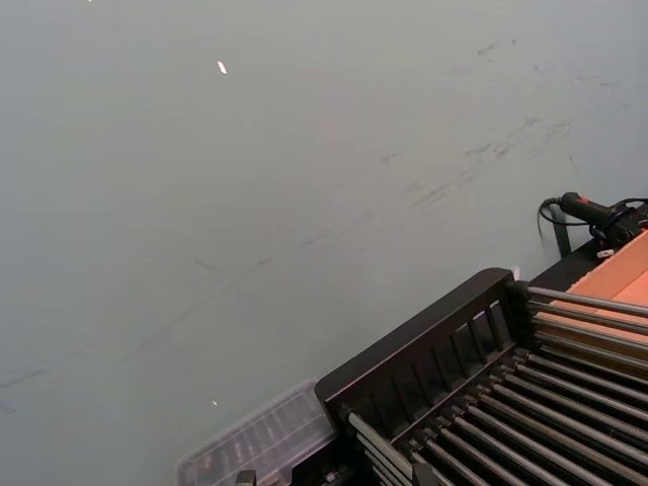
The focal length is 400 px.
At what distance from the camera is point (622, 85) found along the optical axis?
1.985 ft

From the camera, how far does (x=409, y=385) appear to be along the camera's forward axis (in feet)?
1.22

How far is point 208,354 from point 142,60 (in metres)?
0.29

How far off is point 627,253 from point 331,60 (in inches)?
14.11

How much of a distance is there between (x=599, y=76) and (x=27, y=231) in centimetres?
73.3

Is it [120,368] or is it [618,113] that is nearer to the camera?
[120,368]

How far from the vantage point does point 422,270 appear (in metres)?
0.51

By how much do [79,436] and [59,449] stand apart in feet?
0.07

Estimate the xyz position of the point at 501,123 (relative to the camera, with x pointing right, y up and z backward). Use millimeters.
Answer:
(222, 153, -509)

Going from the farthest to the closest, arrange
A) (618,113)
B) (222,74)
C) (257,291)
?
(618,113)
(257,291)
(222,74)

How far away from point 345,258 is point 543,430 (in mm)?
247

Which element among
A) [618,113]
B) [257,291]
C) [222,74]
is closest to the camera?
[222,74]

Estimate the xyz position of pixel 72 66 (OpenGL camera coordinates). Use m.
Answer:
(-0.203, 0.141, -0.316)

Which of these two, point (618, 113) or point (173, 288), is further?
point (618, 113)

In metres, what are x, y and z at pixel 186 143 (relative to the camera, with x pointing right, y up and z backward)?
(-0.127, 0.090, -0.361)

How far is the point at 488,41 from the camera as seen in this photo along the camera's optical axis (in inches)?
18.15

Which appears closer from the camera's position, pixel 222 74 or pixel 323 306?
pixel 222 74

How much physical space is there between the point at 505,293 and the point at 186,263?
31.0 centimetres

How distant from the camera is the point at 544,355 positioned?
1.226 feet

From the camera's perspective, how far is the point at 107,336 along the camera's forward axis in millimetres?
398

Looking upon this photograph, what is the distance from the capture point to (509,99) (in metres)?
0.50

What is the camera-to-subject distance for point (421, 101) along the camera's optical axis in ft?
1.47

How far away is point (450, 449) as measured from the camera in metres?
0.33
